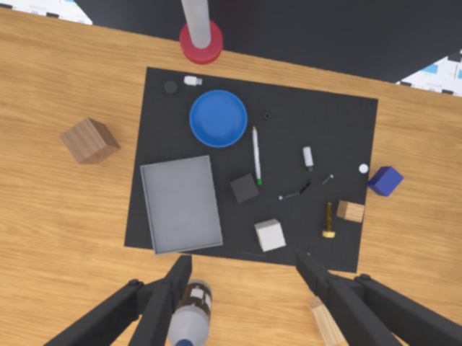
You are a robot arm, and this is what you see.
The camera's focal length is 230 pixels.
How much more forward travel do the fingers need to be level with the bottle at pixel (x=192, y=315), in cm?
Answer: Around 22.4 cm to go.
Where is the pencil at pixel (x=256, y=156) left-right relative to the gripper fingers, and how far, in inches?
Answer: Estimate: 2.0 in to the right.
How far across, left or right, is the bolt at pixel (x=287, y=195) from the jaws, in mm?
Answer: Should be 119 mm to the right.
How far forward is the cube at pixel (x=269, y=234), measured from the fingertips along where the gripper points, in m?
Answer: Still 0.299 m.
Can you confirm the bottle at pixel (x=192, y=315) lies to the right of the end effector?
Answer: no
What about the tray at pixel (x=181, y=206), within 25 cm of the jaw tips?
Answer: no
